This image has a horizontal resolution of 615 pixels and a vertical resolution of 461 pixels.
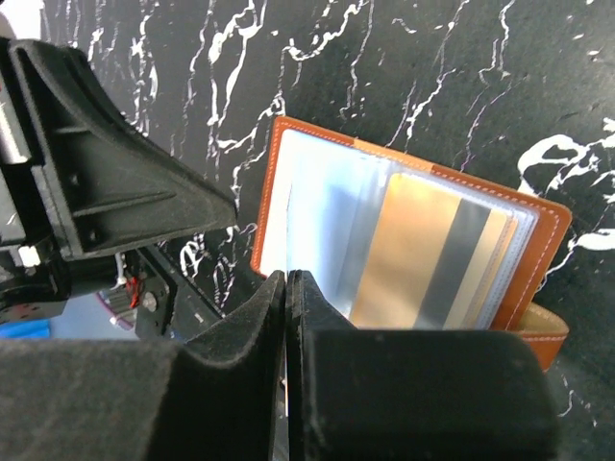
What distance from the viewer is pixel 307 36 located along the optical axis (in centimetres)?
20.8

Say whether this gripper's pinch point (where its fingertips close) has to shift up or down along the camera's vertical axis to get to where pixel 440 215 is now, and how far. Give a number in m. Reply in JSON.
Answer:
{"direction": "up", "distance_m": 0.025}

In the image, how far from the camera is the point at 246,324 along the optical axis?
89 mm

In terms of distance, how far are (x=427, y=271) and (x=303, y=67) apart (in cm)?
13.1

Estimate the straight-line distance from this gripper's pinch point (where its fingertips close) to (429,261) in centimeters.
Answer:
6.7

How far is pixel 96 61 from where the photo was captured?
0.38m

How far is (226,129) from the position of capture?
0.27 meters

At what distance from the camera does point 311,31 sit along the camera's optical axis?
205 millimetres

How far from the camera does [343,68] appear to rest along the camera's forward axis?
0.20m

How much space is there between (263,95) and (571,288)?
0.19 m

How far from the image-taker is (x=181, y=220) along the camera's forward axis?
20.5cm

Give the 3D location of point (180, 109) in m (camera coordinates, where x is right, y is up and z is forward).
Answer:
(-0.101, 0.099, 0.297)

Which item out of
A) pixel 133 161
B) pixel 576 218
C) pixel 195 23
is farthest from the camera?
pixel 195 23

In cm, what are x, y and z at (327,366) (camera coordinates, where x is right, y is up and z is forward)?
(0.2, -1.5, 4.2)

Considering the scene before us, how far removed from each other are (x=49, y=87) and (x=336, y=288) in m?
0.17

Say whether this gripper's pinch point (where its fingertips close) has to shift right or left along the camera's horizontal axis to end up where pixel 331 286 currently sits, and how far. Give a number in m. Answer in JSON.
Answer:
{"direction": "right", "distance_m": 0.021}

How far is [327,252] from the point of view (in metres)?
0.21

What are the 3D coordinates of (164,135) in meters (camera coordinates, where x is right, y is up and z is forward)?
(-0.121, 0.083, 0.319)

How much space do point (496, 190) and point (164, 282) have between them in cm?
29.7

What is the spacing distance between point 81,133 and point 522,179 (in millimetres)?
196

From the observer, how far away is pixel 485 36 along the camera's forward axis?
151 mm

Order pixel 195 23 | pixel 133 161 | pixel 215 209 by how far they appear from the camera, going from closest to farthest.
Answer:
pixel 133 161 < pixel 215 209 < pixel 195 23

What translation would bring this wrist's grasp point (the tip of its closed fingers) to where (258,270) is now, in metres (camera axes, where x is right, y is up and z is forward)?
(-0.026, -0.008, 0.112)

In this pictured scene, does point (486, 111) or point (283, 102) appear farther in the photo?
point (283, 102)

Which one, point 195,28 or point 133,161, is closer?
point 133,161

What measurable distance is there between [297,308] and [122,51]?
0.34m

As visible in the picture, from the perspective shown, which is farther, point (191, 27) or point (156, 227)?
point (191, 27)
